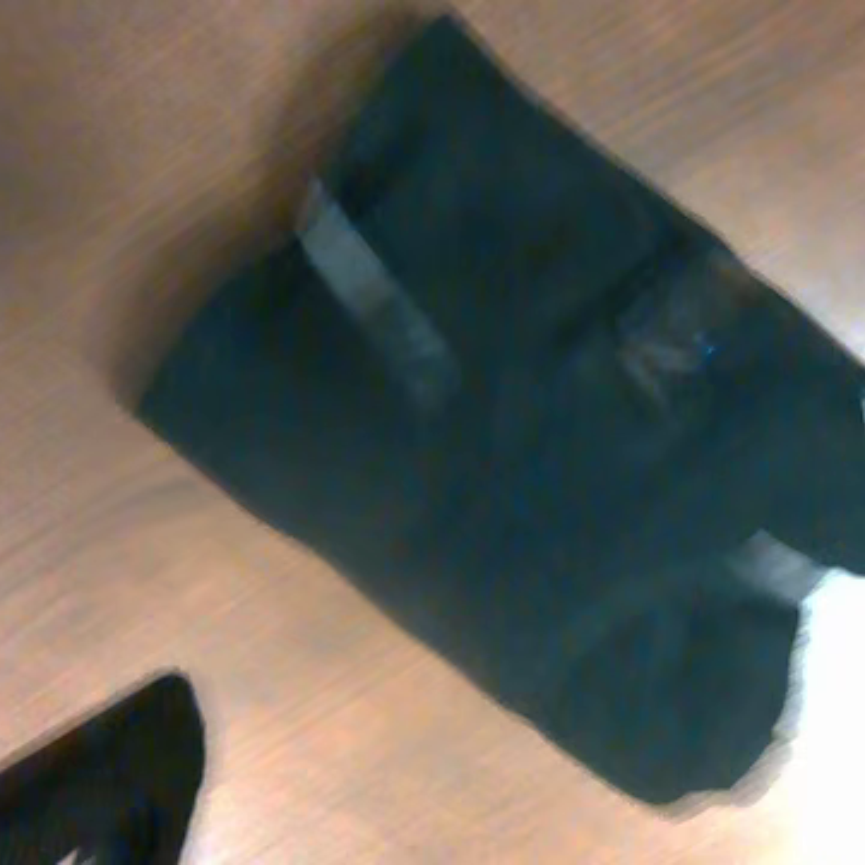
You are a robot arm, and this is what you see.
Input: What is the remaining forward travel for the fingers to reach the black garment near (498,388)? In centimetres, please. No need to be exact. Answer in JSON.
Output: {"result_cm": 12}
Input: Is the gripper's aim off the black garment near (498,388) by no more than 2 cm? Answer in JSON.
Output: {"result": true}
